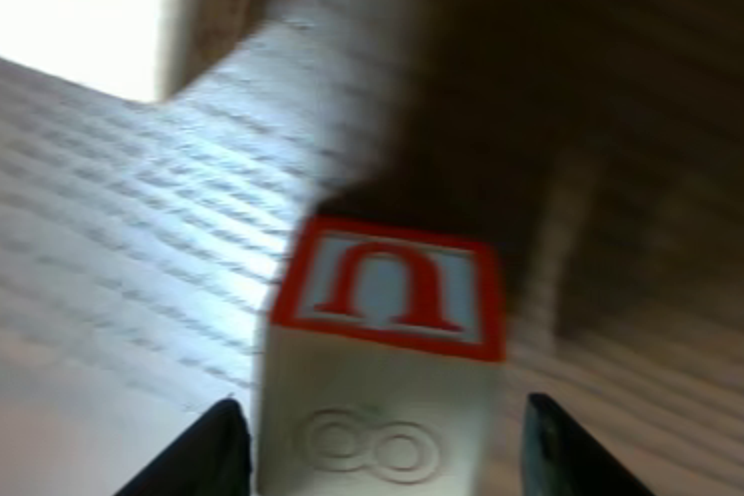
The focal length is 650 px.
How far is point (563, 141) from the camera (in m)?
0.093
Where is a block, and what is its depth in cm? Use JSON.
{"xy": [385, 351], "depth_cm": 7.5}
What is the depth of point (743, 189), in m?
0.093
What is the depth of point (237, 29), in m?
0.085
